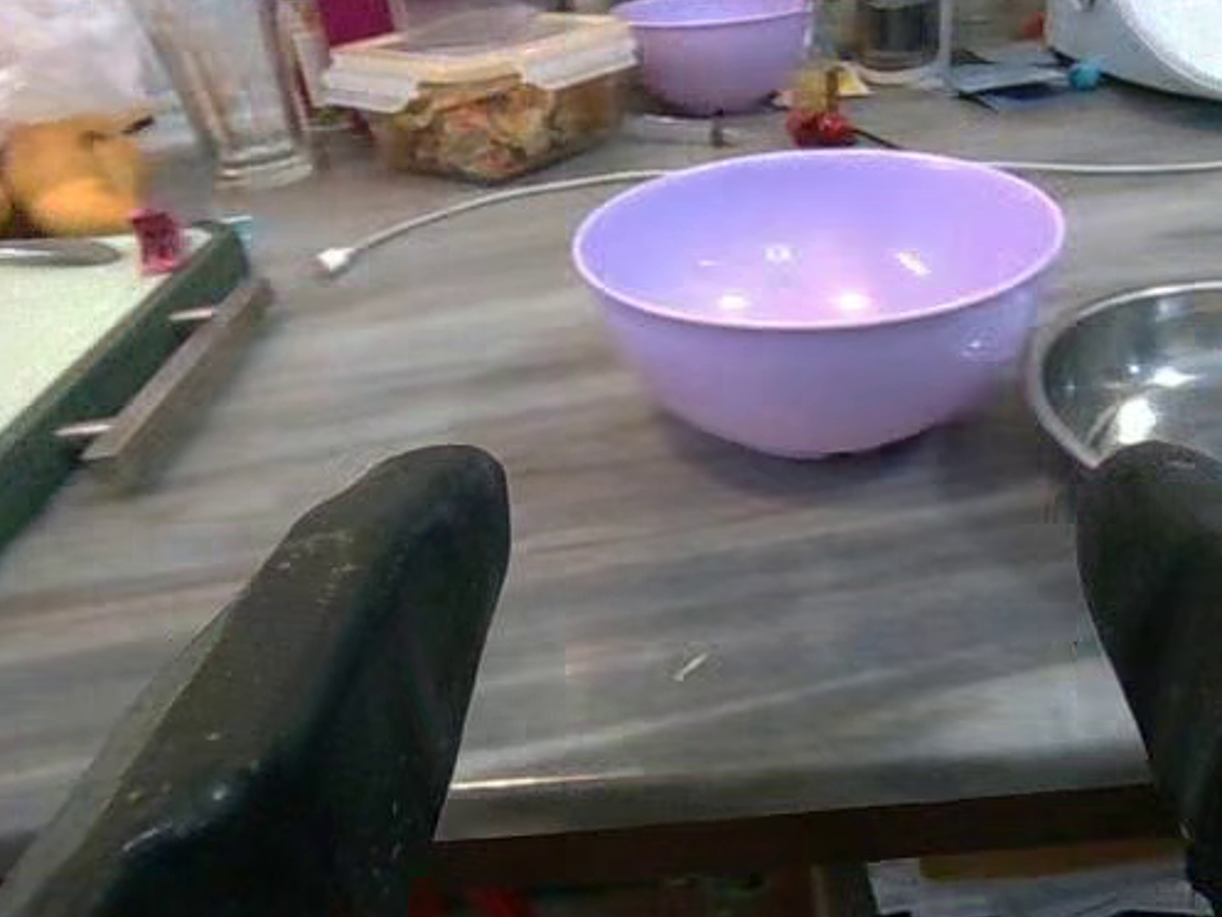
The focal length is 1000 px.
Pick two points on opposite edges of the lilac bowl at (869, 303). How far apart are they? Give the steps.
True span ~ 11.6 cm
Edge pixels: (596, 303), (1036, 303)
Apparent span = 1036 - 596 = 440 px
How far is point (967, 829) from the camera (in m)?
0.226
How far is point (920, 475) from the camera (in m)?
0.292
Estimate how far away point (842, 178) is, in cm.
35.1
